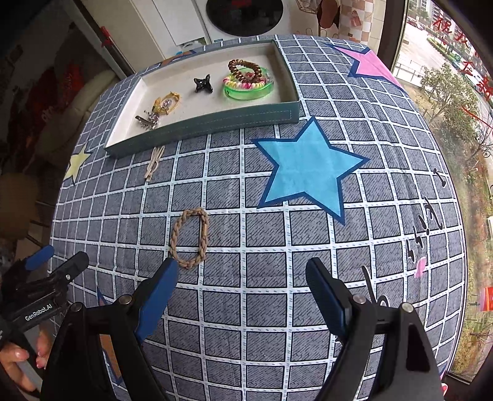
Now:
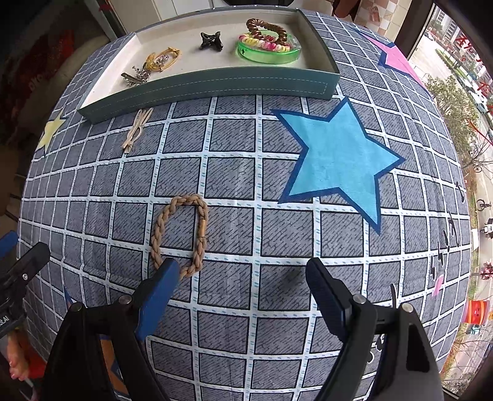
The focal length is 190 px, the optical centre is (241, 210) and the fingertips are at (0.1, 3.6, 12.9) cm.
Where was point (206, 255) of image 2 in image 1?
[208, 249]
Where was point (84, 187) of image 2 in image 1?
[115, 208]
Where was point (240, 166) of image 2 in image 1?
[229, 185]
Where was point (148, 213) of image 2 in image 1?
[167, 223]
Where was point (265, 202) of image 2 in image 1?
[247, 208]
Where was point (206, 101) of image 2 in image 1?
[203, 138]
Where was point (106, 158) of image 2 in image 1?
[131, 185]
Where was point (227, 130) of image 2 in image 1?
[220, 160]
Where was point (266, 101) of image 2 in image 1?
[247, 133]
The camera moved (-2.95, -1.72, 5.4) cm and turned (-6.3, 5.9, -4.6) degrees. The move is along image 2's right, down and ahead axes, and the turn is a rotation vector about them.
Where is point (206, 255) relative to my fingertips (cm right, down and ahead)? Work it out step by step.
Same point in image 1: (208, 249)
Lens distortion: small
Corrected for the turn = (208, 249) rotated by (6.3, -5.9, 4.6) degrees = (186, 225)
Disparity in y = 225 - 255 = -30 px
Pixels from centre = 225 - 210 = 15 px
Depth = (focal length × move down - pixels from centre × move ahead) / disparity = (190 × (-1.72) - 15 × 5.4) / (-30) = (-326.8 - 81) / (-30) = -407.8 / (-30) = 13.6 cm
Right of the camera = (x - centre x) × depth / focal length = (206 - 241) × 13.6 / 190 = -2.5 cm
Down from the camera = (y - centre y) × depth / focal length = (255 - 210) × 13.6 / 190 = 3.2 cm
From the fingertips = (right, down, depth) - fingertips = (-2.5, 3.2, 13.6) - (0.1, 3.6, 12.9) = (-2.6, -0.4, 0.7) cm
Would closing now pinch that exact spot? maybe
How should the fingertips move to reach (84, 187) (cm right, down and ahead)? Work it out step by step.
Same point in image 1: (115, 208)
Lens distortion: too large to triangulate
Depth ≈ 15.5 cm
Right of the camera ≈ -17.3 cm
Down from the camera ≈ -2.6 cm
From the fingertips = (right, down, depth) - fingertips = (-17.3, -2.6, 15.5) - (0.1, 3.6, 12.9) = (-17.4, -6.2, 2.6) cm
Would closing now pinch that exact spot? no
